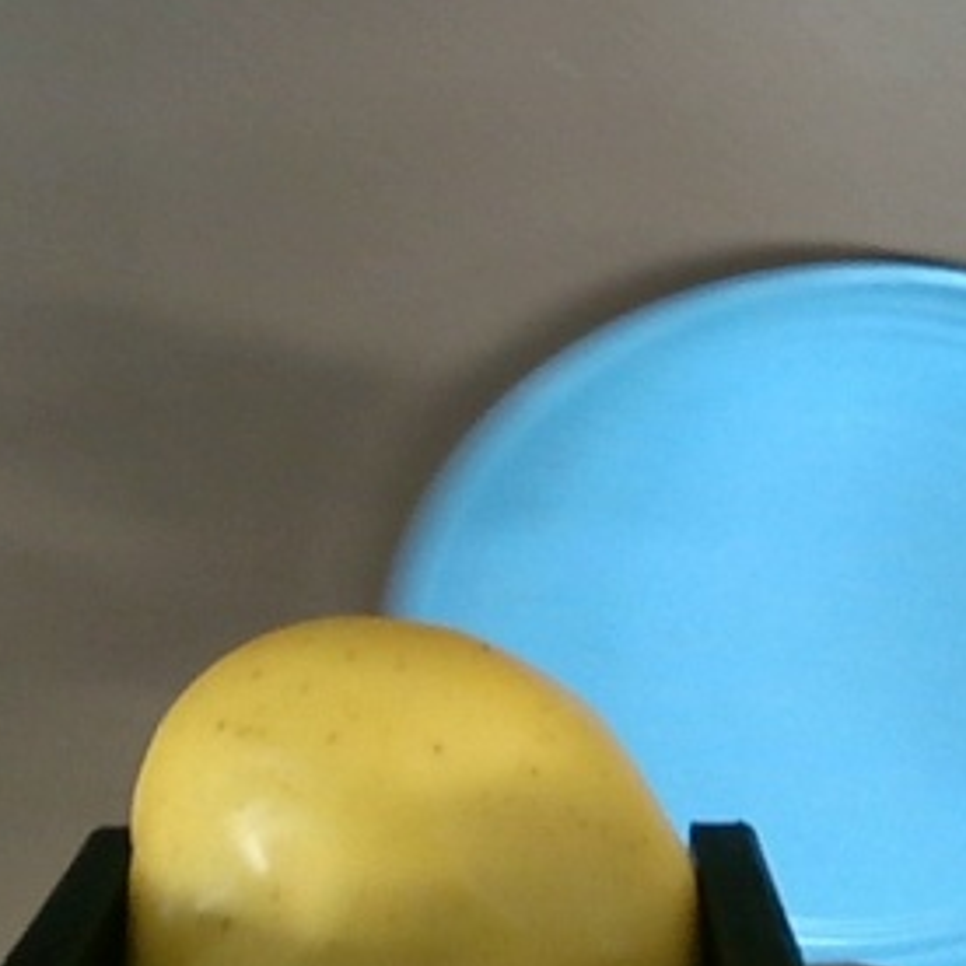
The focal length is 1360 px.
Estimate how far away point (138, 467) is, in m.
0.31
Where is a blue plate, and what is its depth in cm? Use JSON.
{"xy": [936, 589], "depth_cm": 29.3}
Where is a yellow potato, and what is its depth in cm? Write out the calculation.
Location: (414, 904)
Opposite edges: (134, 918), (694, 918)
Apparent size = 694 − 134 = 560 px
True size ≈ 5.7 cm
Distance from the camera = focal length × true size / apparent size = 1360 × 5.7 / 560 = 13.8 cm
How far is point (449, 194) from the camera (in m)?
0.28
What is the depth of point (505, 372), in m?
0.29
